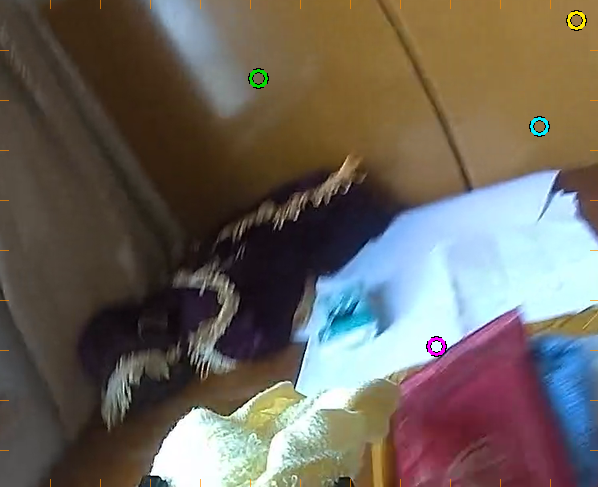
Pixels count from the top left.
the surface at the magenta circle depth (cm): 36.1
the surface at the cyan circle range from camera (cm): 54.9
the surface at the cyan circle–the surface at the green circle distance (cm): 35.3
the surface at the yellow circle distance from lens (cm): 47.9
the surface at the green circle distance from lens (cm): 61.7
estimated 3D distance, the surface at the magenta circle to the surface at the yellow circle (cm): 43.7
